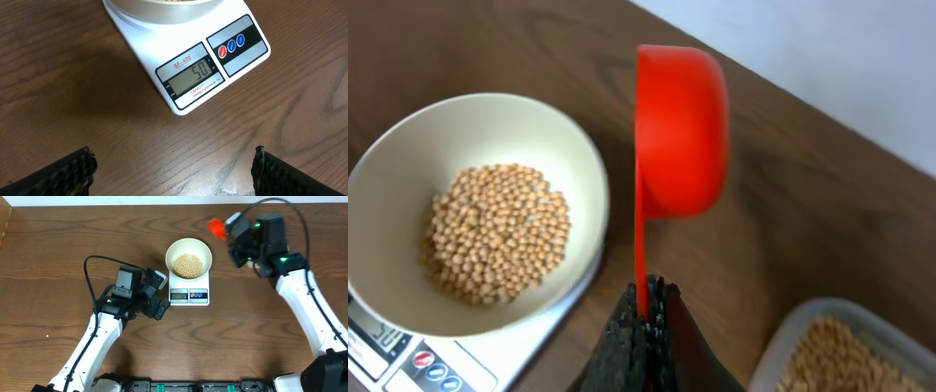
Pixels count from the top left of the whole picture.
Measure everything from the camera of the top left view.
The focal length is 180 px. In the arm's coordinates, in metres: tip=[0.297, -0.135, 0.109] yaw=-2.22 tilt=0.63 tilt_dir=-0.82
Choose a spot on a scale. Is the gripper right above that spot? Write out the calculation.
Scale: pixel (162, 44)
Where the gripper would land: (162, 142)
Offset right in the image ≈ -0.002 m
Offset up in the image ≈ 0.110 m
Image right, in the arm's axes = (cos(yaw), sin(yaw)) = (cos(-2.22), sin(-2.22)) = (-0.605, -0.797)
Image up, in the arm's axes = (-sin(yaw), cos(yaw)) = (0.797, -0.605)
Move = offset right × image right + offset up × image up = -0.002 × (-0.605, -0.797) + 0.110 × (0.797, -0.605) = (0.089, -0.065) m
Target = tip + move = (0.297, -0.135) + (0.089, -0.065) = (0.386, -0.200) m
Length of the move = √(0.089² + (-0.065)²) = 0.110 m
Lined up (within 0.02 m)? 0.110 ≥ 0.02, so no
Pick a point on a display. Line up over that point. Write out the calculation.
Display: pixel (189, 76)
Where the gripper would land: (162, 142)
Offset right in the image ≈ 0.030 m
Offset up in the image ≈ 0.077 m
Image right, in the arm's axes = (cos(yaw), sin(yaw)) = (cos(-2.22), sin(-2.22)) = (-0.605, -0.797)
Image up, in the arm's axes = (-sin(yaw), cos(yaw)) = (0.797, -0.605)
Move = offset right × image right + offset up × image up = 0.030 × (-0.605, -0.797) + 0.077 × (0.797, -0.605) = (0.043, -0.070) m
Target = tip + move = (0.297, -0.135) + (0.043, -0.070) = (0.340, -0.205) m
Length of the move = √(0.043² + (-0.070)²) = 0.082 m
Lined up to begin with (within 0.02 m)? 0.082 ≥ 0.02, so no
